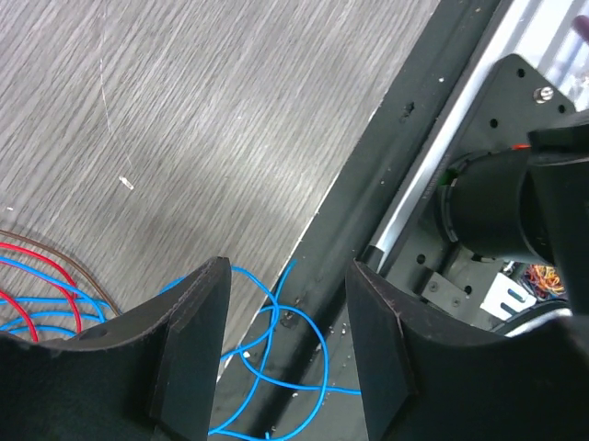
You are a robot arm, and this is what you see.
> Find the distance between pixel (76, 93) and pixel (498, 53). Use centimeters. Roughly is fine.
Looks like 26 centimeters.
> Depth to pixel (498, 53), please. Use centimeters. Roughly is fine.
Around 24 centimeters.
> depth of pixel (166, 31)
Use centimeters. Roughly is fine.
Roughly 19 centimeters.
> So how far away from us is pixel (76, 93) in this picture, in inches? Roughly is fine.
Its depth is about 7 inches.
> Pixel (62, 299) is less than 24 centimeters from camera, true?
Yes.
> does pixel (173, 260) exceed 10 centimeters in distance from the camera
Yes.
